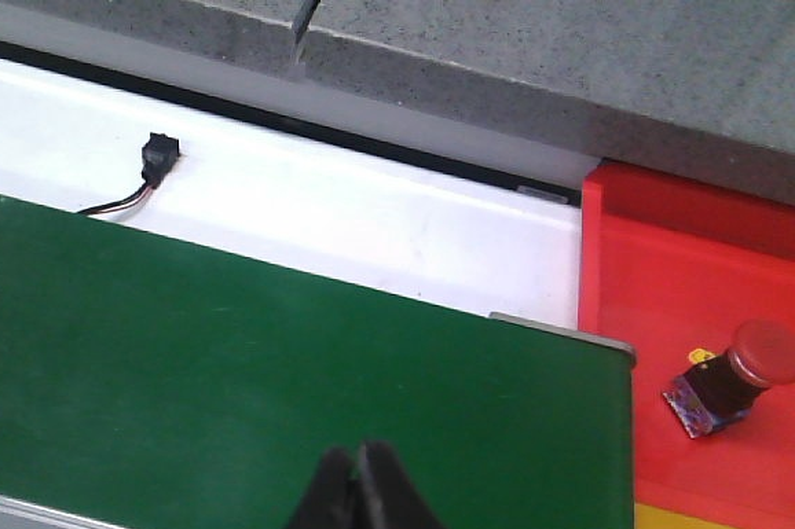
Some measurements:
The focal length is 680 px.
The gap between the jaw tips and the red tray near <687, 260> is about 446 mm.
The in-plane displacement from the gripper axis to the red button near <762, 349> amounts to 208 mm to the right and 70 mm down.
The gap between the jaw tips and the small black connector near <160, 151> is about 405 mm.
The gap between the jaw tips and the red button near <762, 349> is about 317 mm.
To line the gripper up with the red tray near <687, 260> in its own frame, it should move 234 mm to the right and 64 mm down.
